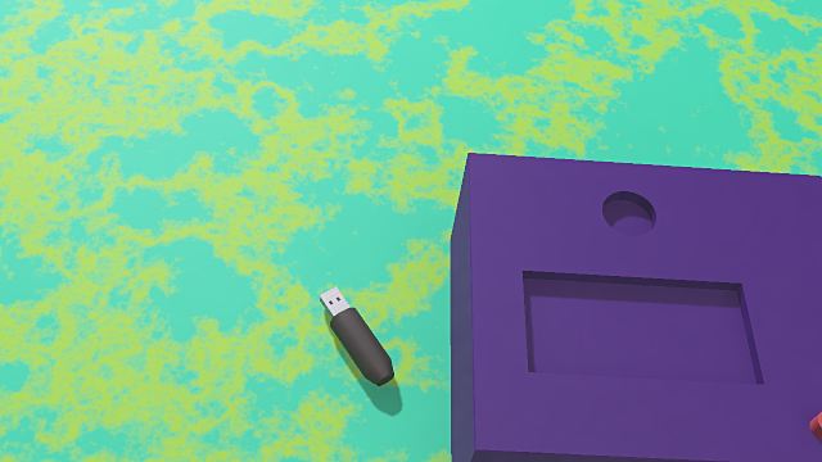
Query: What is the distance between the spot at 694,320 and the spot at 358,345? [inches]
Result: 5.1 inches.
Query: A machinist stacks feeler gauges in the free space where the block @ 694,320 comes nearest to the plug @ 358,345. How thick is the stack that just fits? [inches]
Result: 0.9 inches.
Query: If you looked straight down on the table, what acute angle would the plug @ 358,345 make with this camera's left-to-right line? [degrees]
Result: 57 deg.
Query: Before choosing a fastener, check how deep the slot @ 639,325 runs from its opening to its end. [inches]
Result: 0.2 inches.
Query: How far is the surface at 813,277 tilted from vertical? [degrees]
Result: 90 deg.
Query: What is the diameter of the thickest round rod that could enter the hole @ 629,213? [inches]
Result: 0.8 inches.
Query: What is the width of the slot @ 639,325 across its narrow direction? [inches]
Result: 1.6 inches.
